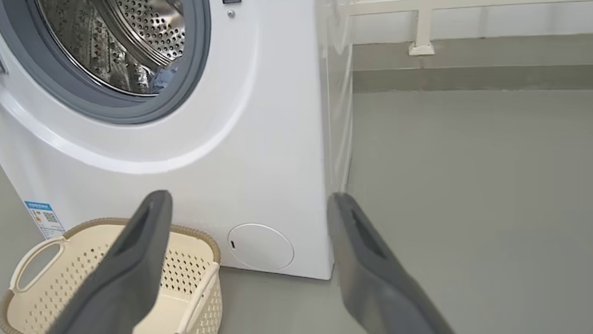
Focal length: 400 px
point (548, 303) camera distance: 59.3 cm.
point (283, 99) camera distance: 45.0 cm.
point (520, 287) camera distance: 61.6 cm.
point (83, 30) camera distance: 62.2 cm.
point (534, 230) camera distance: 71.2 cm.
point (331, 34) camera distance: 48.2 cm.
